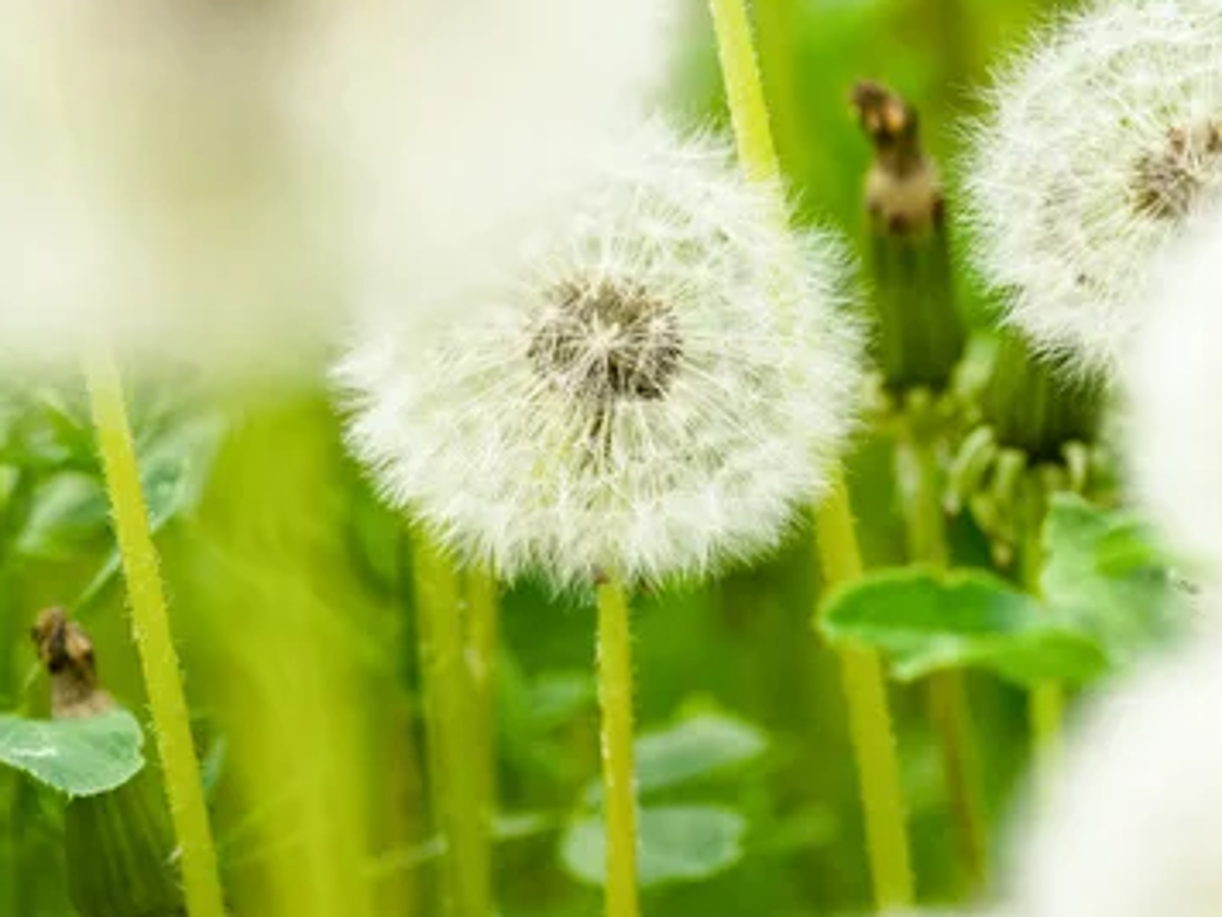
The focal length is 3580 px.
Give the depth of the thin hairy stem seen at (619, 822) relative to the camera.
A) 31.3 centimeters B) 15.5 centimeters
A
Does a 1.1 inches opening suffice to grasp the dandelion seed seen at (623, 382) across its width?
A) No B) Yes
A
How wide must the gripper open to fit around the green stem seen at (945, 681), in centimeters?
0.4 centimeters
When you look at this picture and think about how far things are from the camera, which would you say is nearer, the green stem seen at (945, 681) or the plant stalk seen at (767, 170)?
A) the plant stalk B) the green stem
A
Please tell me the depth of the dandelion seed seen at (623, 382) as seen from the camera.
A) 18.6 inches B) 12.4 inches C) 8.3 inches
B
